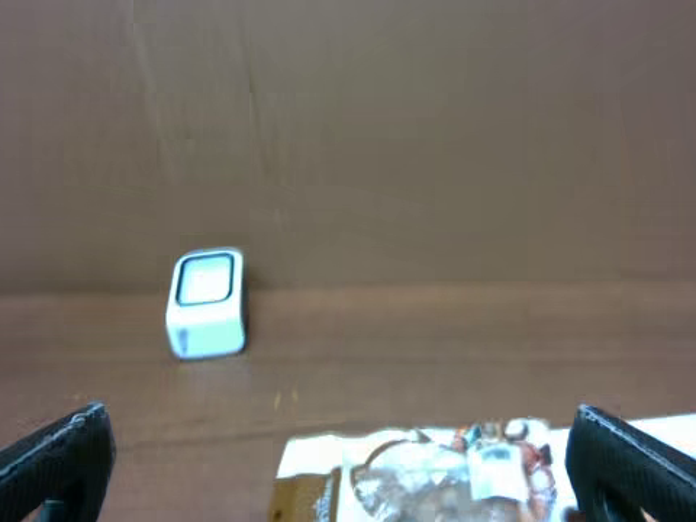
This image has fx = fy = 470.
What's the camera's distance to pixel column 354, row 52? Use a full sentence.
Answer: The camera sees pixel column 354, row 52 at a depth of 53.8 cm.
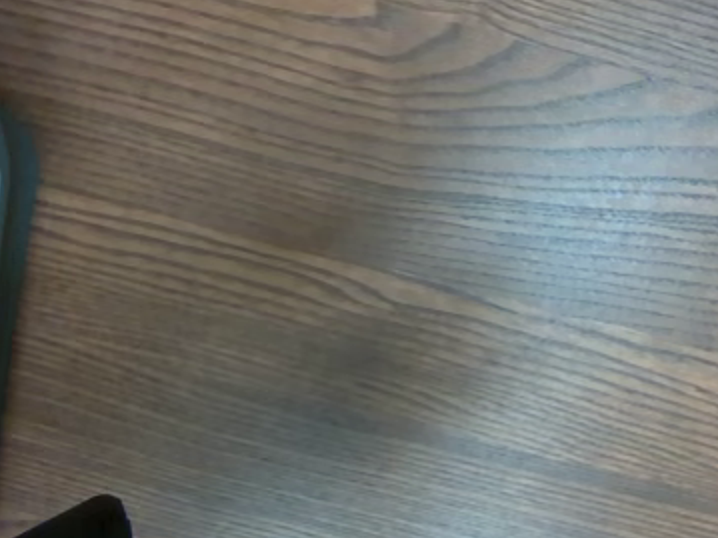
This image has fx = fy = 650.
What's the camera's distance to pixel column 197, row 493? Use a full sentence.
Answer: The camera sees pixel column 197, row 493 at a depth of 34.1 cm.
